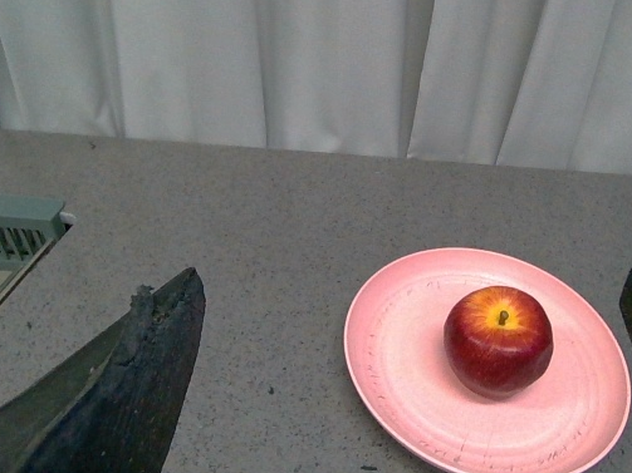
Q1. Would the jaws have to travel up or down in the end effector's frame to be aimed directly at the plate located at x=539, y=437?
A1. down

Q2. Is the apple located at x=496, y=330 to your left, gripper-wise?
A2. no

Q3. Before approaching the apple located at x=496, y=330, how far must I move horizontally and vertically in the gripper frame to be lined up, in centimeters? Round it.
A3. 9 centimeters to the right, 20 centimeters down

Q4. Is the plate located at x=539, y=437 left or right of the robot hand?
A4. right

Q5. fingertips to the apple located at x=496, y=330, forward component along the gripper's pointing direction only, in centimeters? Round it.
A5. 18 centimeters

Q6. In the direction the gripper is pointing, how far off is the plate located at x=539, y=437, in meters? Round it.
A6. 0.15 meters

